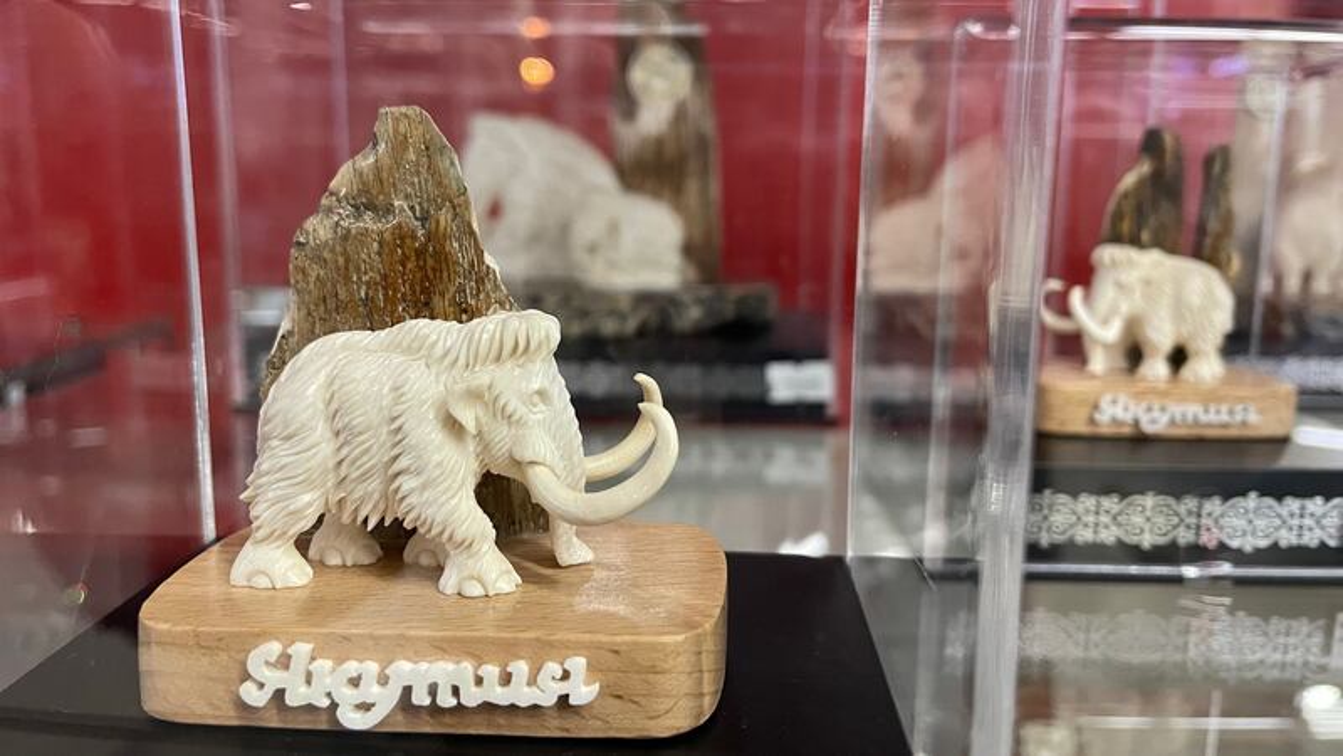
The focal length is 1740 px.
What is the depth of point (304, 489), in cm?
29.5
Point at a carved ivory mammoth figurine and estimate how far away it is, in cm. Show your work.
Position in the image: (432, 452)
Edges: (247, 479), (670, 422)
Apparent size = sqrt((670 - 247)^2 + (479 - 422)^2) = 427 px
Physical size ≈ 7.2 cm
Depth = focal length * physical size / apparent size = 1740 * 7.2 / 427 = 29.3 cm
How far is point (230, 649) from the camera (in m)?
0.282
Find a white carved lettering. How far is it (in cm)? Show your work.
Position in the image: (400, 674)
Edges: (242, 684), (598, 687)
Apparent size = sqrt((598 - 242)^2 + (687 - 684)^2) = 356 px
Physical size ≈ 5.7 cm
Depth = focal length * physical size / apparent size = 1740 * 5.7 / 356 = 27.9 cm
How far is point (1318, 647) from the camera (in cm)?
38.4
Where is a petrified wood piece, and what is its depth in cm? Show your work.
Position in the image: (397, 262)
Edges: (380, 111), (501, 531)
Apparent size = sqrt((501 - 380)^2 + (531 - 111)^2) = 437 px
Physical size ≈ 7.8 cm
Depth = focal length * physical size / apparent size = 1740 * 7.8 / 437 = 31.1 cm
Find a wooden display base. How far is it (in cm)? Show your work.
Position in the image: (412, 624)
Edges: (140, 644), (724, 629)
Apparent size = sqrt((724 - 140)^2 + (644 - 629)^2) = 584 px
Physical size ≈ 9.6 cm
Depth = focal length * physical size / apparent size = 1740 * 9.6 / 584 = 28.6 cm
